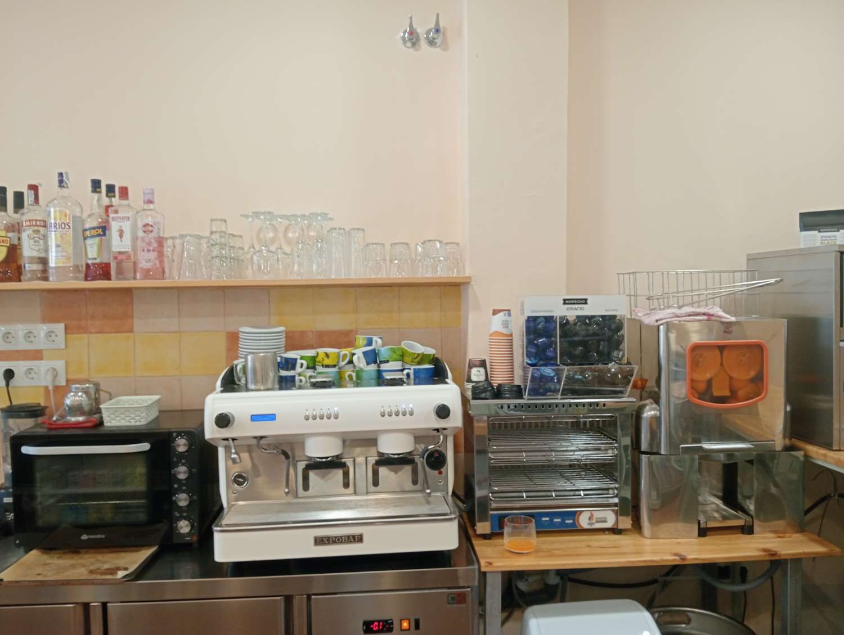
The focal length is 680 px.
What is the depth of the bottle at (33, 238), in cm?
217.4
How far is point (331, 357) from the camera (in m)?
1.926
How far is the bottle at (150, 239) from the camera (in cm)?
221.6
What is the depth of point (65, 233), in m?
2.086
